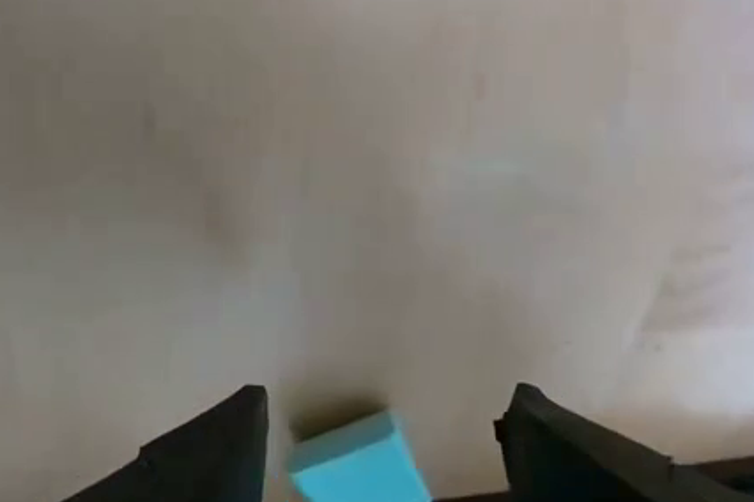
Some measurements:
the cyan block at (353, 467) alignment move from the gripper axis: 0.007 m to the left, then 0.037 m down.
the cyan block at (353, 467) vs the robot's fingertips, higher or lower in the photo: Lower.
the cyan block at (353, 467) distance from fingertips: 0.049 m.
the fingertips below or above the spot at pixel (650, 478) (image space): Above.
